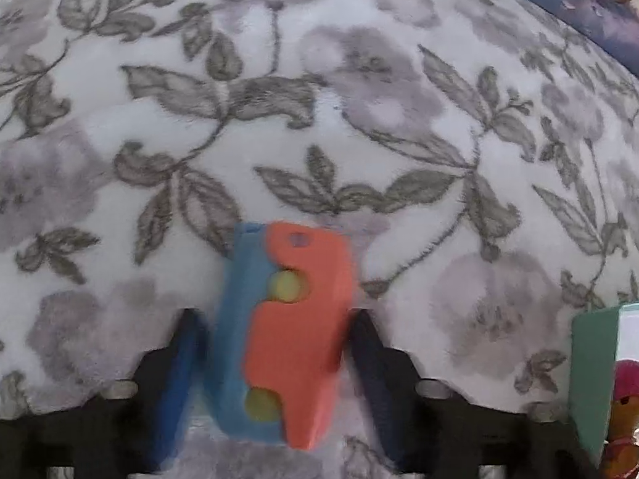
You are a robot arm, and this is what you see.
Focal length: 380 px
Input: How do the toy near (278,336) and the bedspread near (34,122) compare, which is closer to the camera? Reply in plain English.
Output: Depth-wise, of the toy near (278,336) and the bedspread near (34,122), the nearer is the toy.
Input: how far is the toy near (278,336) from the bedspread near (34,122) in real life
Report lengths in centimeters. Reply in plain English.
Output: Straight-line distance, the bedspread near (34,122) to the toy near (278,336): 14 centimeters.
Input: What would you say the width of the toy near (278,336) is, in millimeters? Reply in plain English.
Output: The real-world width of the toy near (278,336) is close to 39 millimeters.
